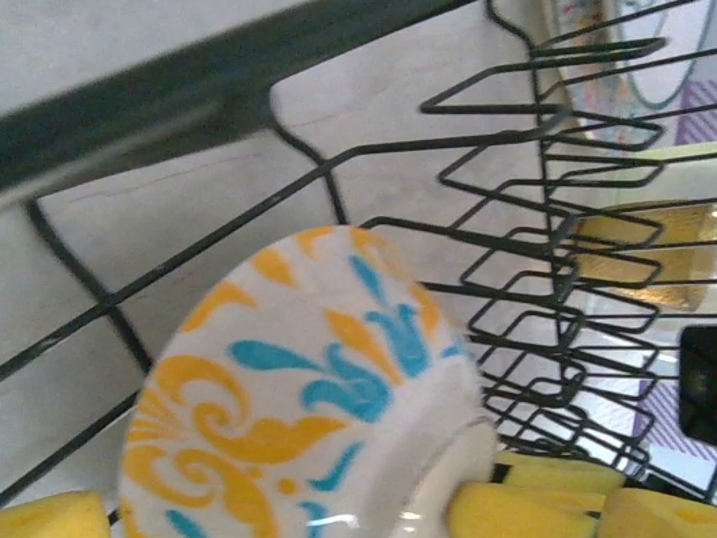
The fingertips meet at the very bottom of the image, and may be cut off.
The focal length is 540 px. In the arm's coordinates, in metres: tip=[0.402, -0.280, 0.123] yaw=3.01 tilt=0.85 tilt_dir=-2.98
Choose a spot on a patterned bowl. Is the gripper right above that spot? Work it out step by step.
Patterned bowl: at (308, 429)
Spot straight below the gripper: (255, 466)
Error right in the image ≈ 0.010 m
Error up in the image ≈ 0.007 m
Image right, in the arm's axes = (cos(yaw), sin(yaw)) = (cos(3.01), sin(3.01)) = (-0.991, 0.131)
Image up, in the arm's axes = (-sin(yaw), cos(yaw)) = (-0.131, -0.991)
Move = error right × image right + error up × image up = 0.010 × (-0.991, 0.131) + 0.007 × (-0.131, -0.991) = (-0.011, -0.006) m
New position = tip + move = (0.402, -0.280) + (-0.011, -0.006) = (0.391, -0.286) m
Distance to move = √((-0.011)² + (-0.006)²) = 0.013 m
Lined up (within 0.02 m)? 0.013 < 0.02, so yes
